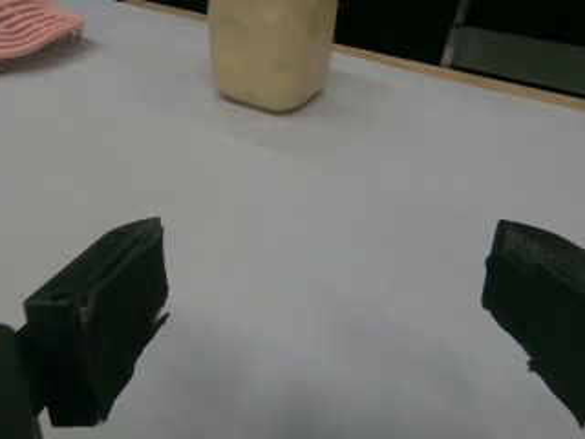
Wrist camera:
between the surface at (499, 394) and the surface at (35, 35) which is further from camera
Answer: the surface at (35, 35)
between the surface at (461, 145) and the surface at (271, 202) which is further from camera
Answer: the surface at (461, 145)
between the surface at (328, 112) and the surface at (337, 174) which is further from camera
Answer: the surface at (328, 112)
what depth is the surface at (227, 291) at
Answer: approx. 18.2 cm
